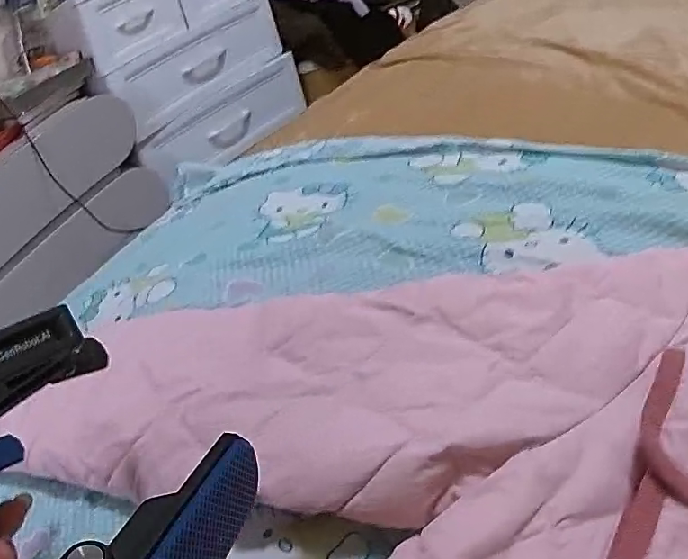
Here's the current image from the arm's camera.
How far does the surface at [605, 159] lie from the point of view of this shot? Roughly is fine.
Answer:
Roughly 46cm from the viewpoint.
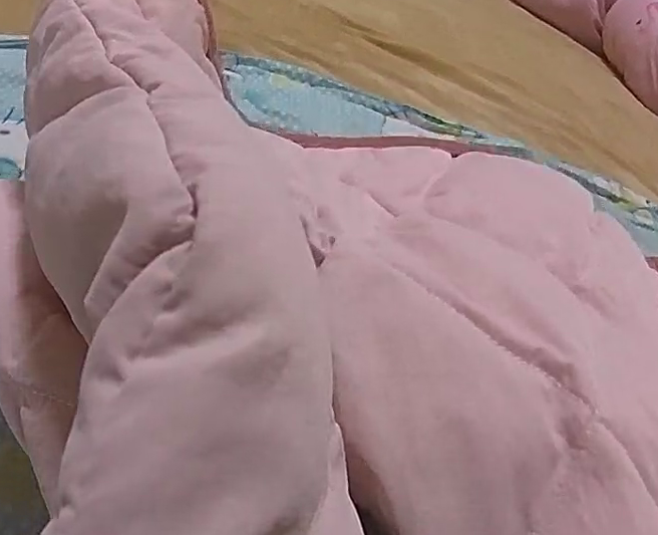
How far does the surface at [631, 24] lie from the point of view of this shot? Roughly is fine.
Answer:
Roughly 113cm from the viewpoint.
